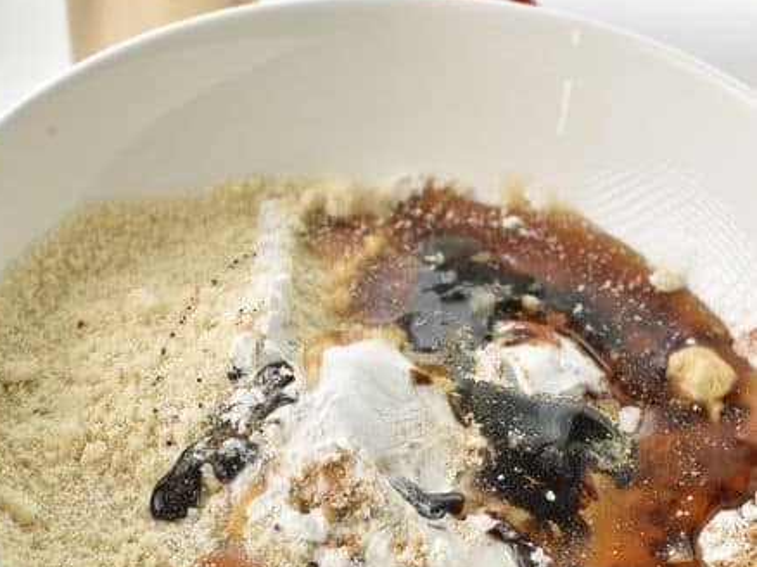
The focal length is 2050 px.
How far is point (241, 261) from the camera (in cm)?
60.5
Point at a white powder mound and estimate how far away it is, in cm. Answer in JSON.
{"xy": [538, 365], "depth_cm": 57.5}
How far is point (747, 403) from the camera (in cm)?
57.7
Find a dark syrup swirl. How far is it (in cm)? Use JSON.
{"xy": [222, 445], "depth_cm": 54.0}
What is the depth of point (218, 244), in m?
0.61
